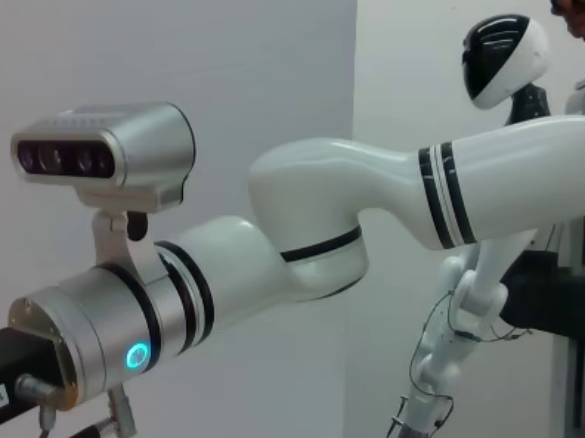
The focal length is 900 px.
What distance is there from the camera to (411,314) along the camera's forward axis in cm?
259.1

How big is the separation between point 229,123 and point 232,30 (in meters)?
0.084

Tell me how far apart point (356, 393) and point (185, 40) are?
192.5cm

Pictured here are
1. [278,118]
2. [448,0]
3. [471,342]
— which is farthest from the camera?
[448,0]

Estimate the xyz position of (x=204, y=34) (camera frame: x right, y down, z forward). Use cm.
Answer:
(-8.1, -16.9, 83.4)

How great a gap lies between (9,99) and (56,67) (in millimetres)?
55

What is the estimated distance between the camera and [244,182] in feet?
2.749

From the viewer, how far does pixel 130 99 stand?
33.24 inches

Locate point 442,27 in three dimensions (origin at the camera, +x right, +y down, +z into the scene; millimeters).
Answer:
(403, -519, 2510)

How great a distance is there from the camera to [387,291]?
2585 mm

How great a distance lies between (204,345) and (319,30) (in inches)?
12.23

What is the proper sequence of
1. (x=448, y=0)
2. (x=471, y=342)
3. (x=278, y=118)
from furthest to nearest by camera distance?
(x=448, y=0)
(x=471, y=342)
(x=278, y=118)

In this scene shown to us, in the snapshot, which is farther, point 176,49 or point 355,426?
point 355,426

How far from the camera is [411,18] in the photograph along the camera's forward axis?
8.254 feet

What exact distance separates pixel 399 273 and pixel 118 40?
183.2 centimetres

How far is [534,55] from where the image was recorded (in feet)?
6.565

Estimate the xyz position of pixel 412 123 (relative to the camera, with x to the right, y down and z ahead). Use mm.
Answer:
(331, -265, 2537)

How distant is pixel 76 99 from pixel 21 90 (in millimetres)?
53

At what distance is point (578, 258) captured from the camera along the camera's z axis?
6.754 feet

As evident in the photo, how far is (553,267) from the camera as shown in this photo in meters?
2.057

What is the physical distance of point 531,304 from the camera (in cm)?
202.5

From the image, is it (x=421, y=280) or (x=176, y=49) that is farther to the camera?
(x=421, y=280)

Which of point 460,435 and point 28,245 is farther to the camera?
point 460,435
